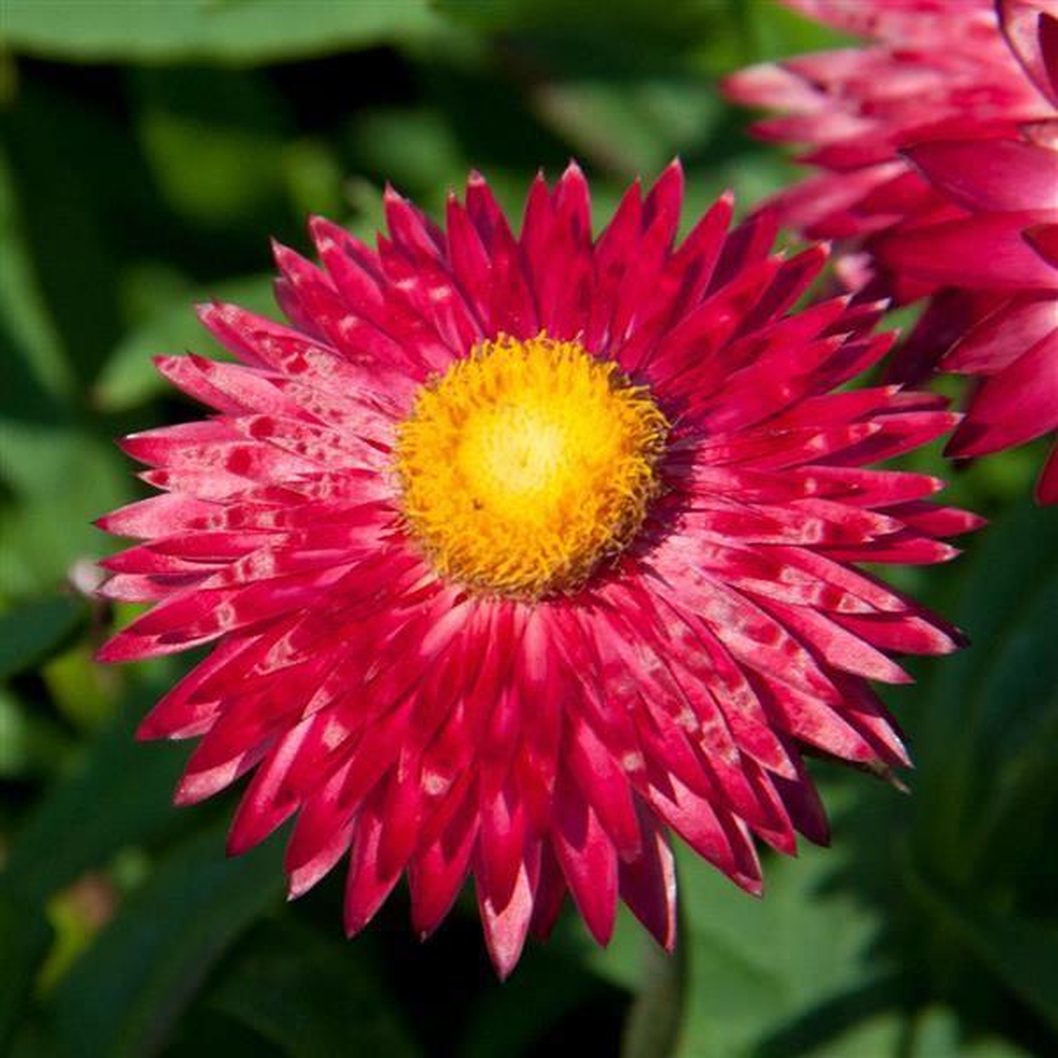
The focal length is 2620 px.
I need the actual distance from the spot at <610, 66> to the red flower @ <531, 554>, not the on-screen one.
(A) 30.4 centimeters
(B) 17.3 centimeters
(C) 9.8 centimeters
(C) 9.8 centimeters
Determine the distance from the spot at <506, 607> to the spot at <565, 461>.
1.1 centimeters
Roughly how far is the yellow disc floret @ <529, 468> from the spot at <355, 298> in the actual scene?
1.8 centimeters
